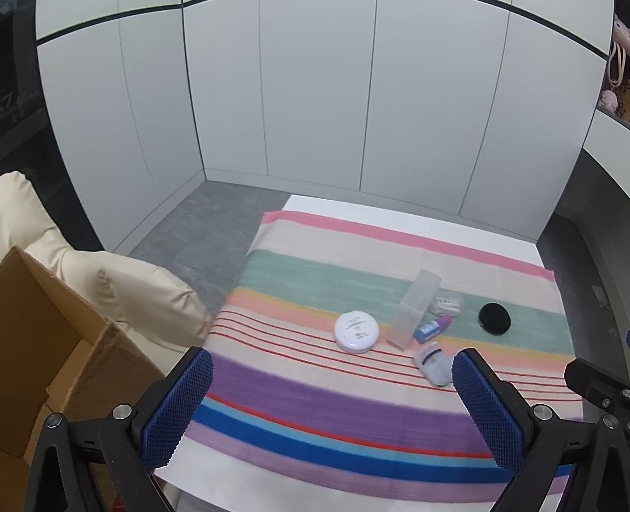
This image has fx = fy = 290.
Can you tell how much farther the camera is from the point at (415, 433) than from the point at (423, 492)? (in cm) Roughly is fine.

5

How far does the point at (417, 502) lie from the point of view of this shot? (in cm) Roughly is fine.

20

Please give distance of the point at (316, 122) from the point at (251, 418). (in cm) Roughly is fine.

113

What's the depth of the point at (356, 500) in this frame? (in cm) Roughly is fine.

21

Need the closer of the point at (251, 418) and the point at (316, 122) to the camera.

point at (251, 418)

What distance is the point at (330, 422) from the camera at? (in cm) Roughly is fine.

28

